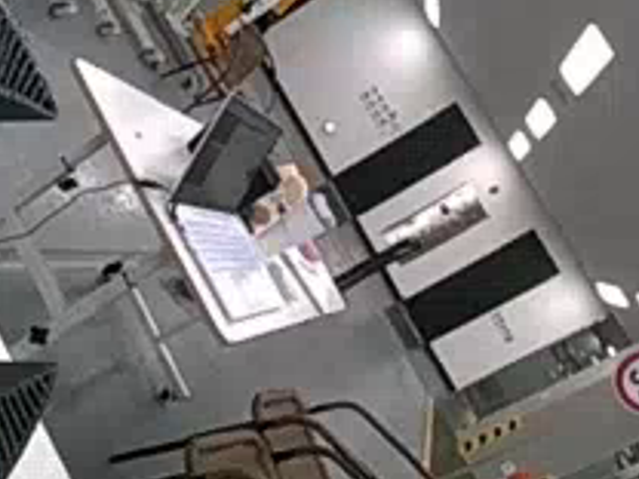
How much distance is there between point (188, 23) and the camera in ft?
20.640

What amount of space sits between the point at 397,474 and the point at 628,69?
3.301 m

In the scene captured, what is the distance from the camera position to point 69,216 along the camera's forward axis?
241.4 centimetres

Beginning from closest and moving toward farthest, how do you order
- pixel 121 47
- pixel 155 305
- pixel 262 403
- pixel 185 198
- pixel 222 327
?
pixel 222 327 → pixel 185 198 → pixel 262 403 → pixel 155 305 → pixel 121 47

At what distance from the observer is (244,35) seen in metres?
4.697

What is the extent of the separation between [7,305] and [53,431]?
36.9 cm

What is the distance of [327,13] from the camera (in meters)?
8.580

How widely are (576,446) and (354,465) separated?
268.13 inches

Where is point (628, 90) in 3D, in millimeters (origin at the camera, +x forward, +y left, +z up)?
(4874, -2185, 1063)

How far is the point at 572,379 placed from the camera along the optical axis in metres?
7.975

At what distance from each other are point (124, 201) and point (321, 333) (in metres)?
2.506

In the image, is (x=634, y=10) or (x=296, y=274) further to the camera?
(x=634, y=10)

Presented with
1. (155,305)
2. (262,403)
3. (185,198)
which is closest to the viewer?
(185,198)

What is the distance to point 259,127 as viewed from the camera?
4.555ft

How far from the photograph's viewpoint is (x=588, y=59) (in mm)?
5128

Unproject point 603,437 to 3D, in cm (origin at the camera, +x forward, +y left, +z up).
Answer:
(756.7, -312.1, -219.5)

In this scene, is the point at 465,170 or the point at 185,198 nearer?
the point at 185,198

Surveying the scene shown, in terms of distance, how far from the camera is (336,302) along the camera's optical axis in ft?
6.929

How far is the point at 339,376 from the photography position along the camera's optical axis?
16.164 ft

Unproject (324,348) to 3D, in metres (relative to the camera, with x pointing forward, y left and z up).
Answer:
(4.922, -0.021, -0.801)

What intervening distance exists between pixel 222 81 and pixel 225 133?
11.766ft

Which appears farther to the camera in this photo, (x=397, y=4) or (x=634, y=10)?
(x=397, y=4)

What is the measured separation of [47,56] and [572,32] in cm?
392.2
